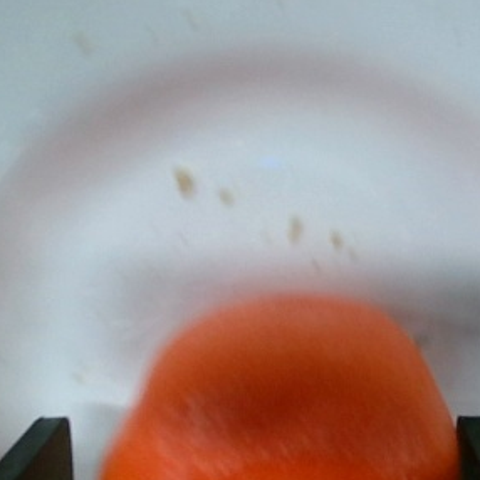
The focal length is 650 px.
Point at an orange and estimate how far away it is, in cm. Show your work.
Position in the image: (276, 422)
Endpoints: (118, 437), (455, 437)
Size in pixels = 455 − 118 = 337 px
Physical size ≈ 6.8 cm
Depth = focal length × physical size / size in pixels = 650 × 6.8 / 337 = 13.1 cm
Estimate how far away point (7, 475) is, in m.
0.122
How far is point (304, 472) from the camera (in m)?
0.116
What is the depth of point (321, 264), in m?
0.166
